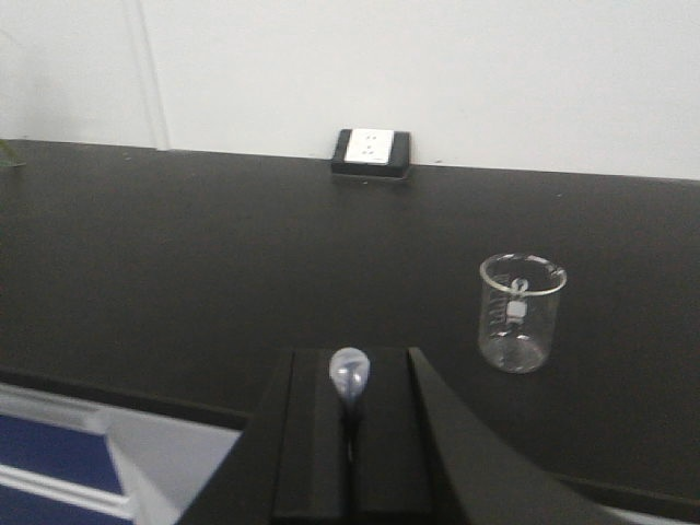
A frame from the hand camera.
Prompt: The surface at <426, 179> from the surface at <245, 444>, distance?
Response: 92.3 cm

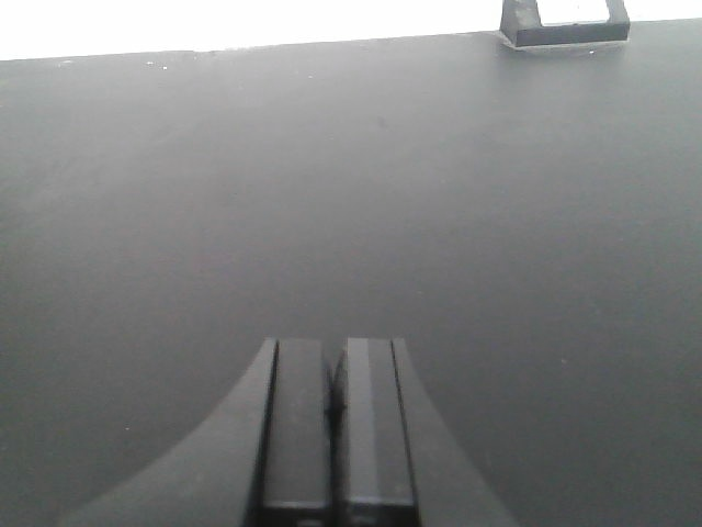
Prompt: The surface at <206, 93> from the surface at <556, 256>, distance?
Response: 47.4 cm

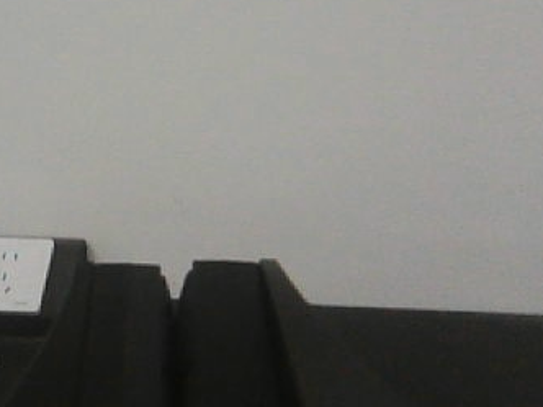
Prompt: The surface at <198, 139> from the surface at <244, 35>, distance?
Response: 11.6 cm

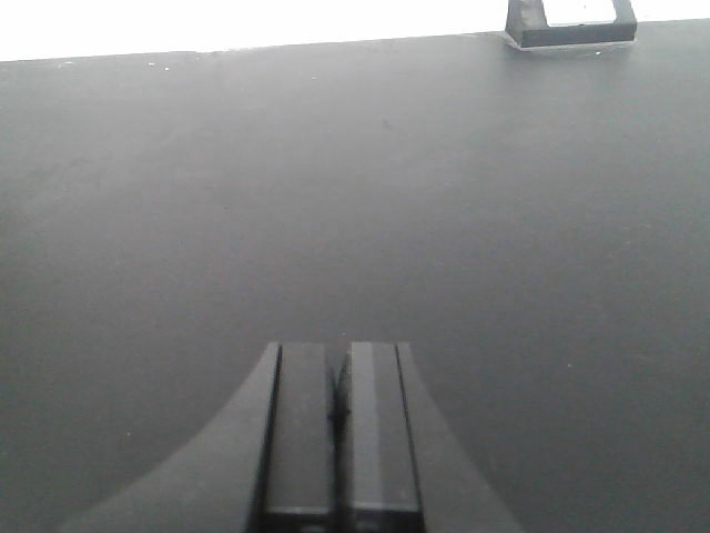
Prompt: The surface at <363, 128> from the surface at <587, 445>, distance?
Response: 38.2 cm

